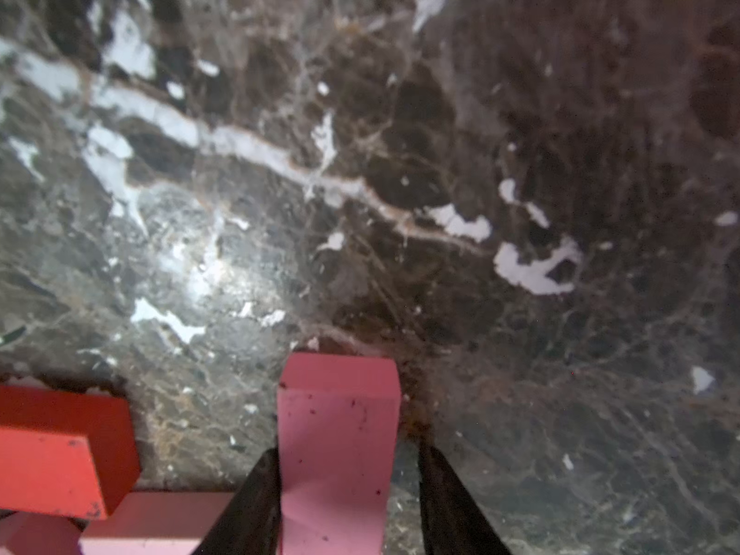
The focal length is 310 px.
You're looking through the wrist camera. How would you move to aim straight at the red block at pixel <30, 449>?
left: 84 millimeters / up: 16 millimeters
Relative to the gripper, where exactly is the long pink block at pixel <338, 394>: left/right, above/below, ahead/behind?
left: 3 millimeters / up: 35 millimeters / back: 9 millimeters
